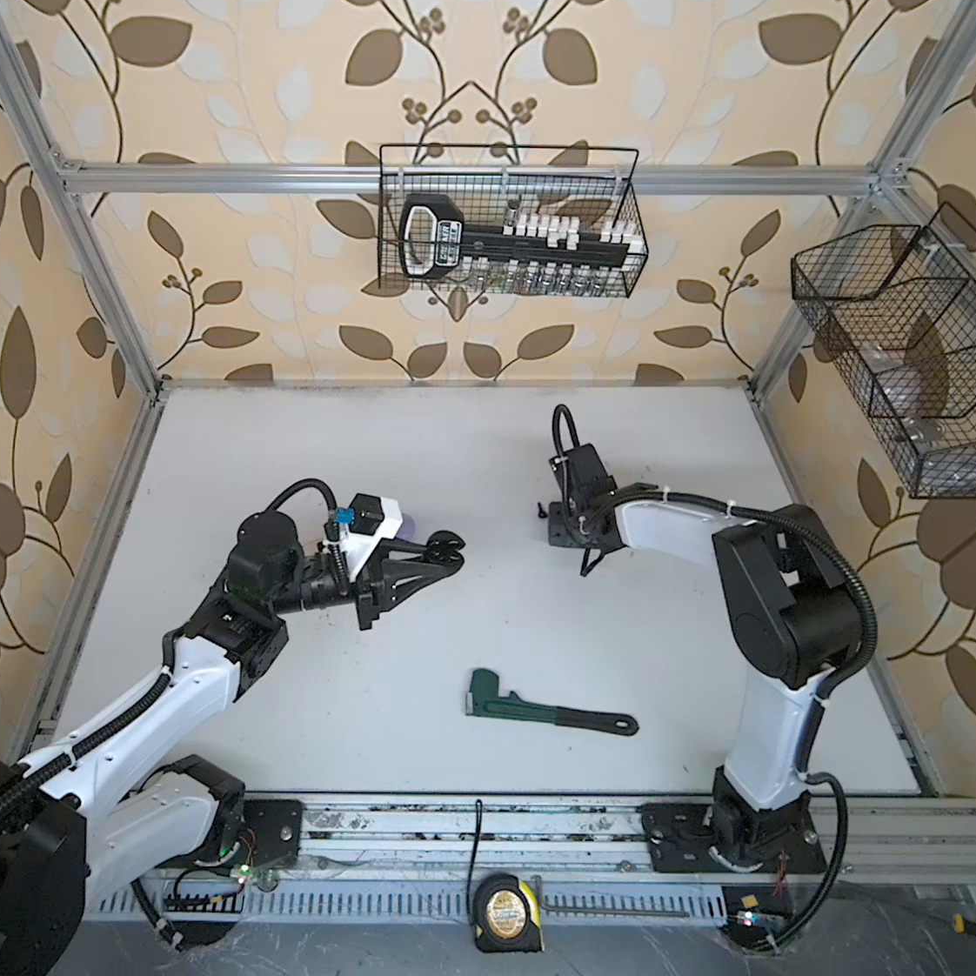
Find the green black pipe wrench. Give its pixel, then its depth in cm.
(485, 697), 84.7 cm
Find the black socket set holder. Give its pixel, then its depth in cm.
(437, 238), 84.7 cm
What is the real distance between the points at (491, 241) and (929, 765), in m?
0.905
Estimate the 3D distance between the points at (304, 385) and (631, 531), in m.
0.725
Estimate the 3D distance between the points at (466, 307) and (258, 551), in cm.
67.6
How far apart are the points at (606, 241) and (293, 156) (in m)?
0.463
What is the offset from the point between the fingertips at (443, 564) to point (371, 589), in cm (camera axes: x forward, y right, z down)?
-6.3, -7.4, 1.3
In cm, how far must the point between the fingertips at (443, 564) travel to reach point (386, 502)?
12.2
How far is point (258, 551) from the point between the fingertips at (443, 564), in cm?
21.1
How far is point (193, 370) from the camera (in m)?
1.249
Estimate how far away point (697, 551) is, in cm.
60.2
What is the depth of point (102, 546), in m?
1.060
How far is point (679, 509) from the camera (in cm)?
65.3
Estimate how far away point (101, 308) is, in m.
1.098
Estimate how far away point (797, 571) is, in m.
0.579
